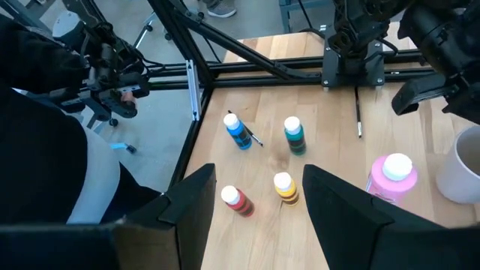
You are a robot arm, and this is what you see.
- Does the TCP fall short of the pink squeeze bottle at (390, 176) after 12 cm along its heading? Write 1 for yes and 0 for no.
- 1
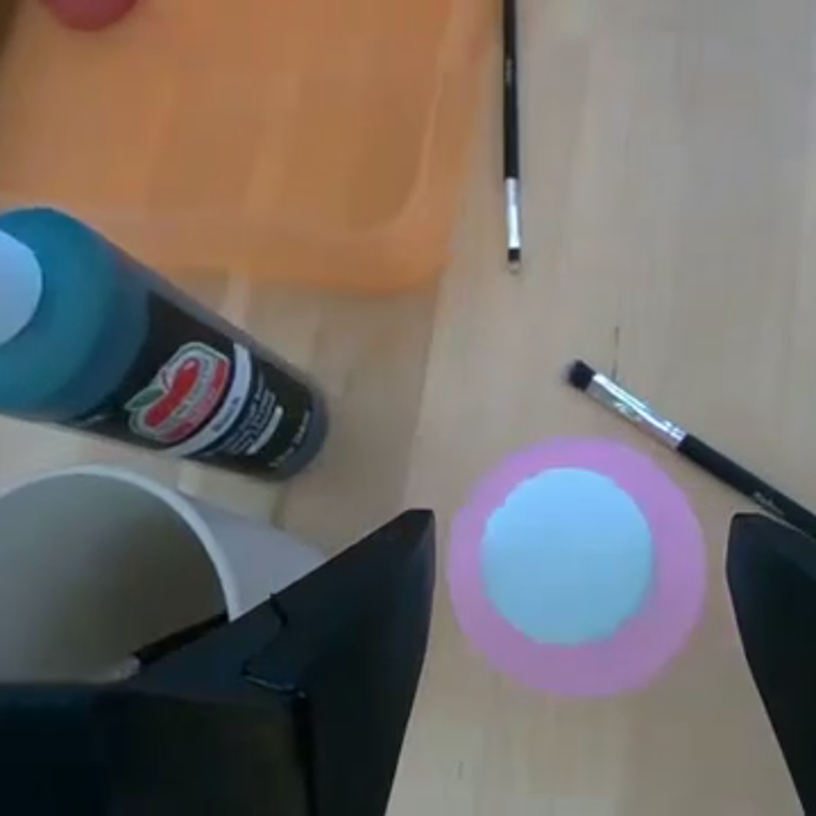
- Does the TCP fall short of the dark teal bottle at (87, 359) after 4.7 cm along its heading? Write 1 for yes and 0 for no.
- 1
